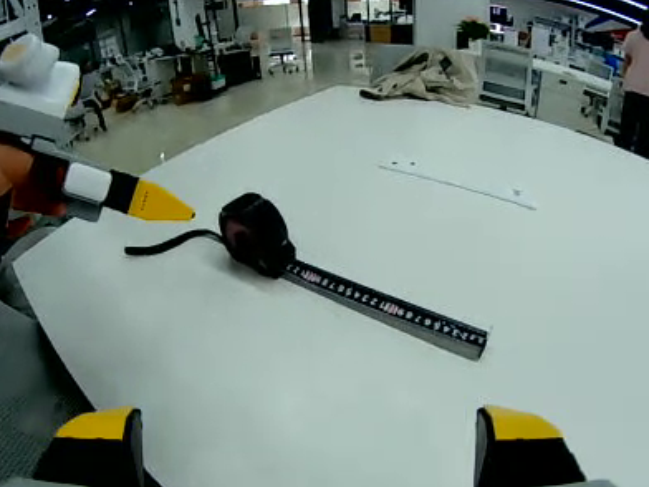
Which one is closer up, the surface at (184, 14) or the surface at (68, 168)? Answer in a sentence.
The nearer one is the surface at (68, 168).
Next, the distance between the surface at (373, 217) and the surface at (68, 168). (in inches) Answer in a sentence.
The distance is about 15.5 inches.
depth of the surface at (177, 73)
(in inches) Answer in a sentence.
That's 173.0 inches.
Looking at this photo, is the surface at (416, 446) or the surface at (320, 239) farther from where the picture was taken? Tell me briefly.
The surface at (320, 239), I'd say.
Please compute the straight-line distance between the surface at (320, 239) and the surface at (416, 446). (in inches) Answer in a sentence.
That's roughly 11.3 inches.
